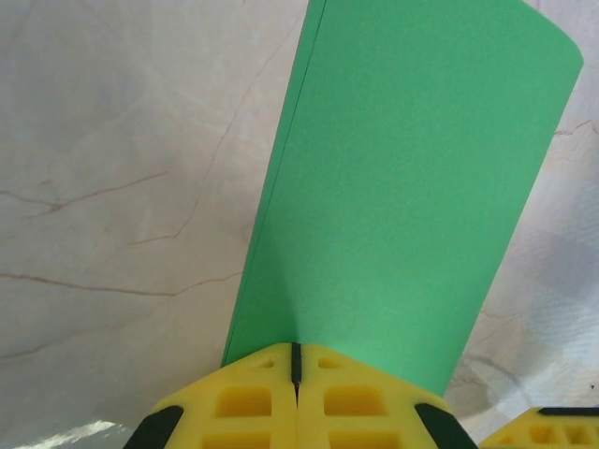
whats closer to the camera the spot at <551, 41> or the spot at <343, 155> The spot at <343, 155>
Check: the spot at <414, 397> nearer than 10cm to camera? Yep
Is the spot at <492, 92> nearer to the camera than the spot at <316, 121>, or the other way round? The spot at <316, 121>
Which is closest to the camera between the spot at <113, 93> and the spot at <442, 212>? The spot at <113, 93>
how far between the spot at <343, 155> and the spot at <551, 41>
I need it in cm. 7.8cm
